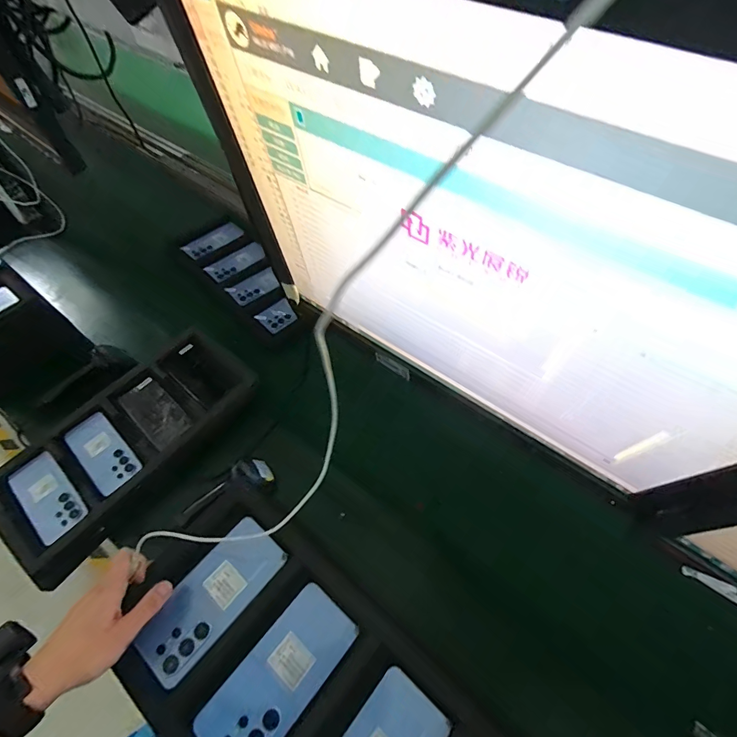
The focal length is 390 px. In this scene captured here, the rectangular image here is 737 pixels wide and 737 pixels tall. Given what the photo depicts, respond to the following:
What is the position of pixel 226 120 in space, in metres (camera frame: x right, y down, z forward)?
(-0.090, -0.157, 0.250)

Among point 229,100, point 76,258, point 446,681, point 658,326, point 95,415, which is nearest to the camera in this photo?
point 658,326

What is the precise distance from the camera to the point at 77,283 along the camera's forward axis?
1.041 meters

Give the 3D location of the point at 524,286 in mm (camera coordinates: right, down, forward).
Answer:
(80, -42, 204)

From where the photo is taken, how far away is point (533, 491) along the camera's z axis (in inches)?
18.51

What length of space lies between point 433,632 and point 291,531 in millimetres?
195

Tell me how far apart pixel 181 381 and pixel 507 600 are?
0.741m

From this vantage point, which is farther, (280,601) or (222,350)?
(222,350)

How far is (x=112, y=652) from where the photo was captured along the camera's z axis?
1.204 feet

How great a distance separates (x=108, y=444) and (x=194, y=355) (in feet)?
0.798

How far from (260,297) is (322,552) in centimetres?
69.8

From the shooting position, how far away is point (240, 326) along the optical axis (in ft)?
3.211

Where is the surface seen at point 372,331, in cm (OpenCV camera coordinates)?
(0.4, -3.5, 38.1)

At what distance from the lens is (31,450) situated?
28.52 inches

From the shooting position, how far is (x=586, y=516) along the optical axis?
43.9cm

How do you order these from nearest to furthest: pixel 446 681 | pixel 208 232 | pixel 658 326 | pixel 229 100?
1. pixel 658 326
2. pixel 229 100
3. pixel 446 681
4. pixel 208 232

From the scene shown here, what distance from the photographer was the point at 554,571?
0.436 m

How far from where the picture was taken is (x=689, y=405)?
0.201 m

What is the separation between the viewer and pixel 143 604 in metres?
0.405

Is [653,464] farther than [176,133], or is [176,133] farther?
[176,133]

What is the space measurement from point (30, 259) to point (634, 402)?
4.015 ft

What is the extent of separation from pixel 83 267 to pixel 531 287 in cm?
118.6

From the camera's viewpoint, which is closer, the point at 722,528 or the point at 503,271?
the point at 503,271
